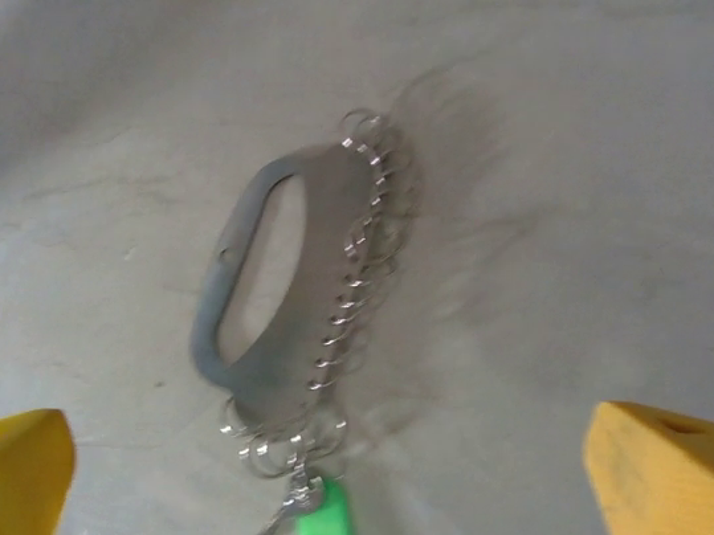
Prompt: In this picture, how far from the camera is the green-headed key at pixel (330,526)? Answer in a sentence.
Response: Measured from the camera, the green-headed key at pixel (330,526) is 218 millimetres away.

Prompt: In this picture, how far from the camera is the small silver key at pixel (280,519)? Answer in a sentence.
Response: Measured from the camera, the small silver key at pixel (280,519) is 227 millimetres away.

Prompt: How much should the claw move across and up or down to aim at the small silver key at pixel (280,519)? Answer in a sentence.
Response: Lining the jaws up with the small silver key at pixel (280,519) requires a translation of 19 millimetres to the left and 137 millimetres down.

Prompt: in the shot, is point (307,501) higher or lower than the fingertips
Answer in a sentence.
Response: In the shot, point (307,501) appears lower than the fingertips.

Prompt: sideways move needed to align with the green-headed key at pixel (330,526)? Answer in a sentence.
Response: Taken left-right from the claw, the green-headed key at pixel (330,526) is located 3 millimetres to the right.

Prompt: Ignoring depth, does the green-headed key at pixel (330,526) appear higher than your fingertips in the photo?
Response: No.

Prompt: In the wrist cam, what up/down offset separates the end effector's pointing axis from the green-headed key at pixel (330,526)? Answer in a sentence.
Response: In the gripper's frame, the green-headed key at pixel (330,526) sits relative to its pointing line, up or down, at 132 millimetres down.

